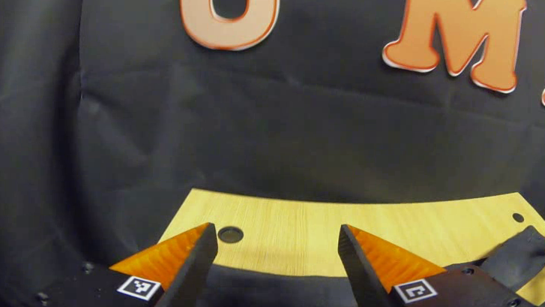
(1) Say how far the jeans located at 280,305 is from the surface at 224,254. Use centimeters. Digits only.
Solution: 16.6
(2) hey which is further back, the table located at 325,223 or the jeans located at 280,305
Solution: table
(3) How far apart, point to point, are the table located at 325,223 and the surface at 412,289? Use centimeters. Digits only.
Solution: 50.8
